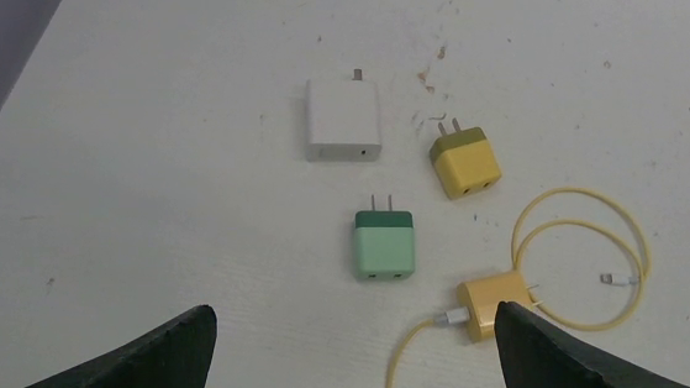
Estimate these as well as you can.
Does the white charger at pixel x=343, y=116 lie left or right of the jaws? left
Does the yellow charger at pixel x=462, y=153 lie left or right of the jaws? right
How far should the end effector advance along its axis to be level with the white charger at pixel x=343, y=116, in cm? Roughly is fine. approximately 22 cm
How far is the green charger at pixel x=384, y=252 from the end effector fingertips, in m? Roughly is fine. approximately 0.18 m
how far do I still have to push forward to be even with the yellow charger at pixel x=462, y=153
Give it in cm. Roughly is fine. approximately 20 cm
